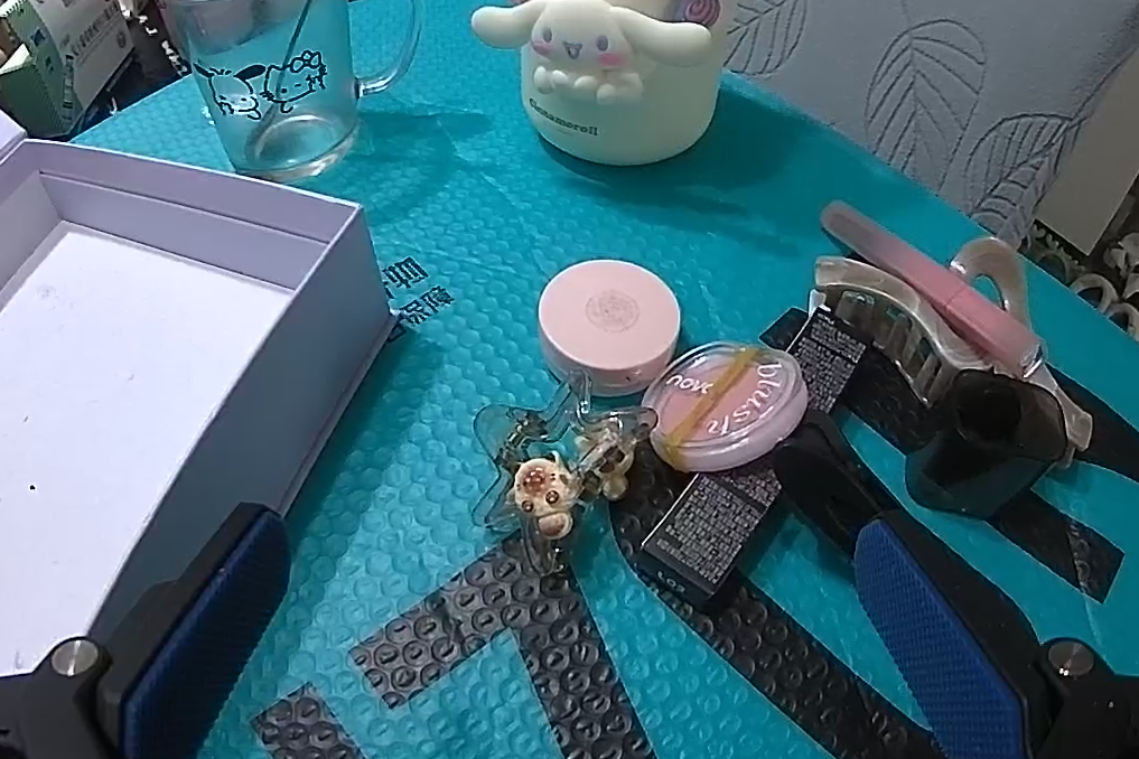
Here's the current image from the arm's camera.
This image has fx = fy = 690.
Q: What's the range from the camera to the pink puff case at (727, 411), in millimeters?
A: 206
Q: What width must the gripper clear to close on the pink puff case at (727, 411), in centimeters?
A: 5.0
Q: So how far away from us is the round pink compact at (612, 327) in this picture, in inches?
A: 9.3
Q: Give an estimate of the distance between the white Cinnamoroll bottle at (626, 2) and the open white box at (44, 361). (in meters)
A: 0.294
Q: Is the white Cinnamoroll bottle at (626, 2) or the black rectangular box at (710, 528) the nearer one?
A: black rectangular box
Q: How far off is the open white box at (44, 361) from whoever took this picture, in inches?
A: 9.5
